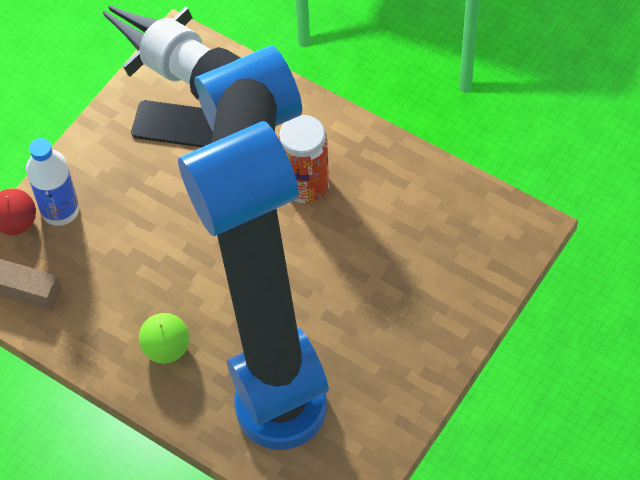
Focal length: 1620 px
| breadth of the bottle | 0.06 meters |
